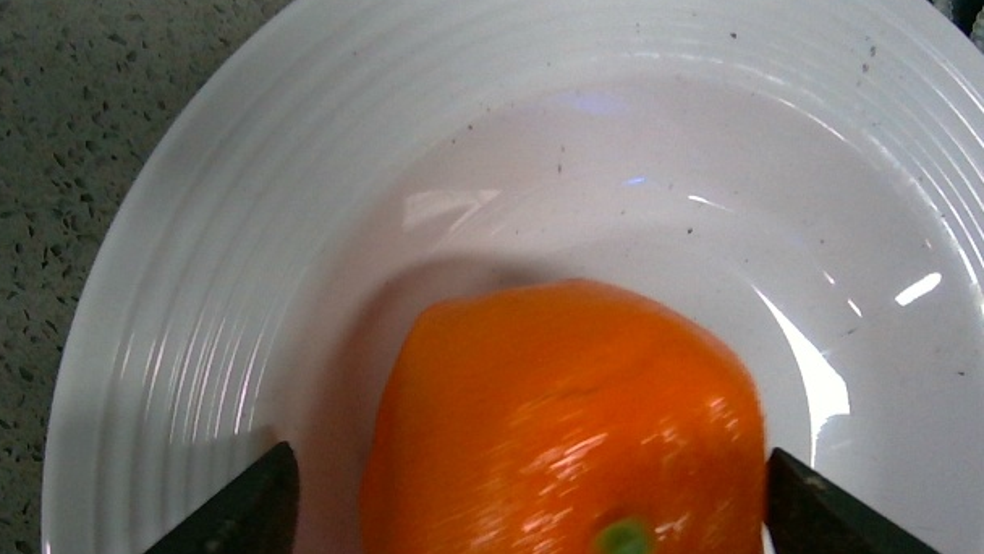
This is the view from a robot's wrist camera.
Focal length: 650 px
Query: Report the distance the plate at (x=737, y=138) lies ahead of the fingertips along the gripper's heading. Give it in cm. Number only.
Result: 6.3
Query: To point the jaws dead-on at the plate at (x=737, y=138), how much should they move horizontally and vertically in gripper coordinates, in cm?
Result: 4.8 to the right, 3.8 up
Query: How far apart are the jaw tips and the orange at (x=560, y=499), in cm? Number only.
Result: 1.9
